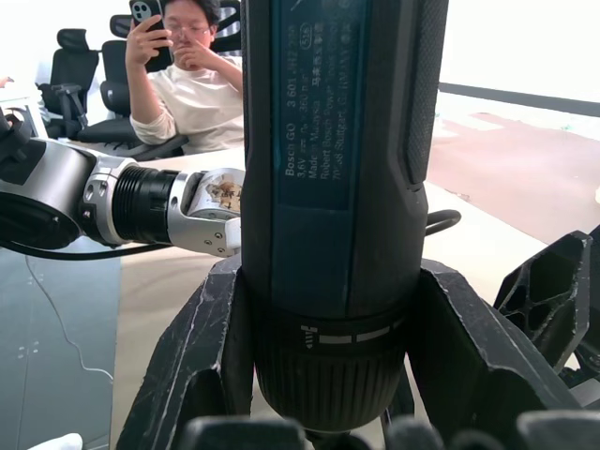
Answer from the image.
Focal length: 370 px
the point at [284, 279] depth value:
70 millimeters
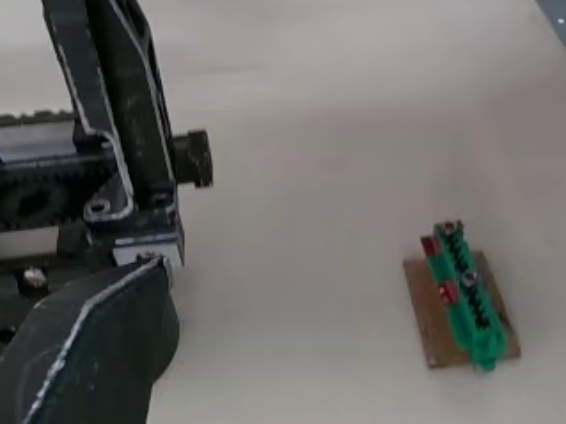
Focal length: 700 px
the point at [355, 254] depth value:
227 millimeters
